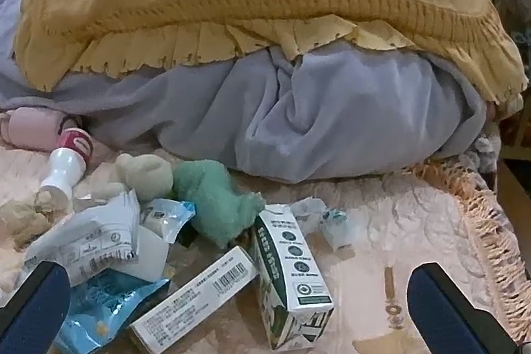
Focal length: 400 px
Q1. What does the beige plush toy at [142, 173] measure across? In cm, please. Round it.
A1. 5 centimeters

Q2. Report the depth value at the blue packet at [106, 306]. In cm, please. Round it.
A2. 28 centimeters

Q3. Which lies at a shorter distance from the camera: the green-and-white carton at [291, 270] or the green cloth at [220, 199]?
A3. the green-and-white carton

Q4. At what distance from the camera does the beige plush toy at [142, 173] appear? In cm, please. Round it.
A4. 35 centimeters

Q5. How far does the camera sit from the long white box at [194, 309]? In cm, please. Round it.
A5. 26 centimeters

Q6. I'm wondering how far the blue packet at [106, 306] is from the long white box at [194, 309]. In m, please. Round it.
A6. 0.07 meters

